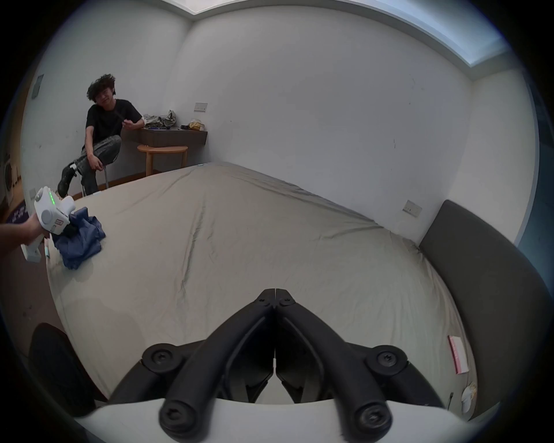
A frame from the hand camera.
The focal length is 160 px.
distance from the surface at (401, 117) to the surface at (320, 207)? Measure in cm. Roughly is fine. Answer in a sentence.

Taking depth into account, the surface at (401, 117) and the surface at (320, 207) are 98 centimeters apart.

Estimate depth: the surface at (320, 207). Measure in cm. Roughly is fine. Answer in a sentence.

The range from the camera to the surface at (320, 207) is 107 centimeters.

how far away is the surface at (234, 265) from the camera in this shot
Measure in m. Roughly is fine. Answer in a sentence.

In camera coordinates, the surface at (234, 265) has a depth of 0.45 meters.

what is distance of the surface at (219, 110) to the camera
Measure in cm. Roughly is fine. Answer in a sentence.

From where the picture was taken, the surface at (219, 110) is about 127 centimeters away.

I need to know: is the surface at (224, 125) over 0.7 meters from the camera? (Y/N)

Y.

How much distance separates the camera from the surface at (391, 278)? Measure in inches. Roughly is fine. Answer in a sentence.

Seen from the camera, the surface at (391, 278) lies at a depth of 24 inches.

